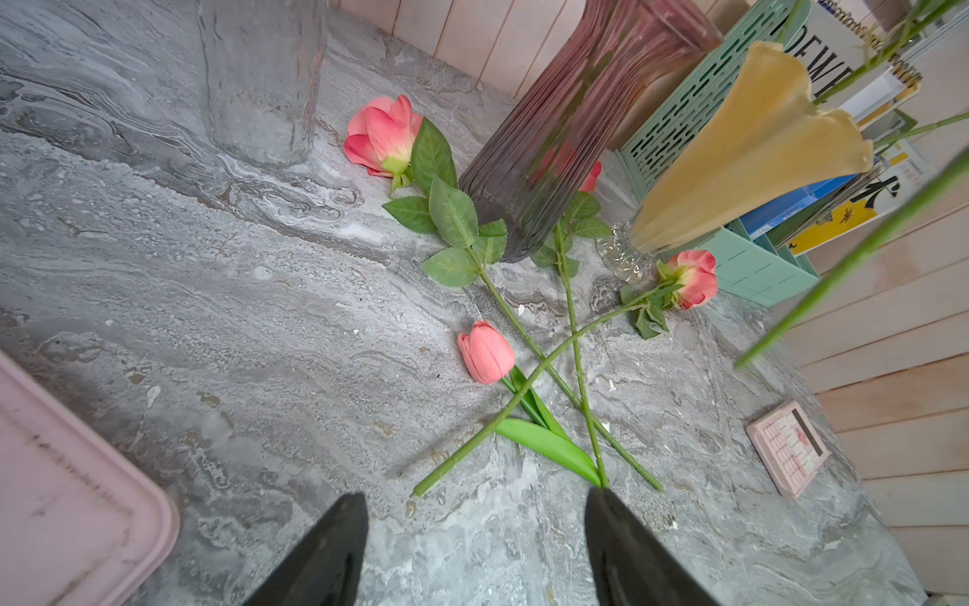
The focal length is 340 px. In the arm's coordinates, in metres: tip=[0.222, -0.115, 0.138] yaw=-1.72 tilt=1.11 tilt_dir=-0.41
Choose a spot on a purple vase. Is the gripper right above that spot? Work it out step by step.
Purple vase: pixel (634, 39)
Spot straight below the gripper: (370, 525)
Offset right in the picture: about 0.072 m
Offset up in the picture: about 0.224 m
Picture right, in the arm's axes = (cos(yaw), sin(yaw)) = (cos(-1.72), sin(-1.72)) = (-0.149, -0.989)
Picture up, in the arm's axes = (-sin(yaw), cos(yaw)) = (0.989, -0.149)
Move = offset right * picture right + offset up * picture up = 0.072 * (-0.149, -0.989) + 0.224 * (0.989, -0.149) = (0.211, -0.105) m
Goal = tip + move = (0.222, -0.115) + (0.211, -0.105) = (0.433, -0.220) m
Distance to move = sqrt(0.211^2 + (-0.105)^2) = 0.236 m
Lined up (within 0.02 m)? 0.236 >= 0.02, so no
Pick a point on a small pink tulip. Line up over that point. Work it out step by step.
Small pink tulip: pixel (486, 350)
Spot straight below the gripper: (370, 525)
Offset right in the picture: about 0.058 m
Offset up in the picture: about 0.102 m
Picture right, in the arm's axes = (cos(yaw), sin(yaw)) = (cos(-1.72), sin(-1.72)) = (-0.149, -0.989)
Picture up, in the arm's axes = (-sin(yaw), cos(yaw)) = (0.989, -0.149)
Move = offset right * picture right + offset up * picture up = 0.058 * (-0.149, -0.989) + 0.102 * (0.989, -0.149) = (0.092, -0.073) m
Goal = tip + move = (0.222, -0.115) + (0.092, -0.073) = (0.314, -0.188) m
Distance to move = sqrt(0.092^2 + (-0.073)^2) = 0.117 m
Lined up to begin with (within 0.02 m)? 0.117 >= 0.02, so no
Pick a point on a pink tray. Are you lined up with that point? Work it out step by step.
Pink tray: pixel (89, 522)
Spot straight below the gripper: (370, 525)
Offset right in the picture: about -0.111 m
Offset up in the picture: about -0.003 m
Picture right, in the arm's axes = (cos(yaw), sin(yaw)) = (cos(-1.72), sin(-1.72)) = (-0.149, -0.989)
Picture up, in the arm's axes = (-sin(yaw), cos(yaw)) = (0.989, -0.149)
Move = offset right * picture right + offset up * picture up = -0.111 * (-0.149, -0.989) + (-0.003) * (0.989, -0.149) = (0.014, 0.110) m
Goal = tip + move = (0.222, -0.115) + (0.014, 0.110) = (0.236, -0.005) m
Distance to move = sqrt(0.014^2 + 0.110^2) = 0.111 m
Lined up (within 0.02 m)? 0.111 >= 0.02, so no
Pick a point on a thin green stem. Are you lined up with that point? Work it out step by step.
Thin green stem: pixel (577, 350)
Spot straight below the gripper: (370, 525)
Offset right in the picture: about 0.170 m
Offset up in the picture: about 0.138 m
Picture right, in the arm's axes = (cos(yaw), sin(yaw)) = (cos(-1.72), sin(-1.72)) = (-0.149, -0.989)
Picture up, in the arm's axes = (-sin(yaw), cos(yaw)) = (0.989, -0.149)
Move = offset right * picture right + offset up * picture up = 0.170 * (-0.149, -0.989) + 0.138 * (0.989, -0.149) = (0.111, -0.189) m
Goal = tip + move = (0.222, -0.115) + (0.111, -0.189) = (0.333, -0.304) m
Distance to move = sqrt(0.111^2 + (-0.189)^2) = 0.219 m
Lined up (within 0.02 m)? 0.219 >= 0.02, so no
